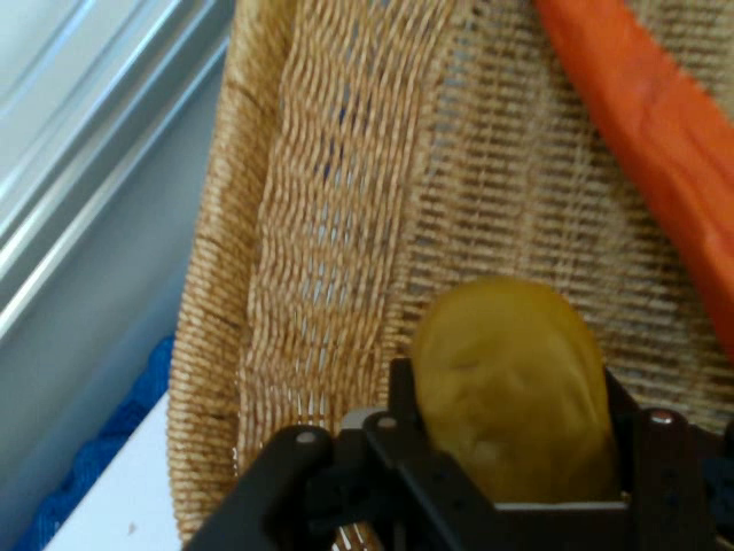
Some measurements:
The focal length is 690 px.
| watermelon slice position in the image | not in view |
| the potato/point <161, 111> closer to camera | potato |
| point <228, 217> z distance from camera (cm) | 20.9 |
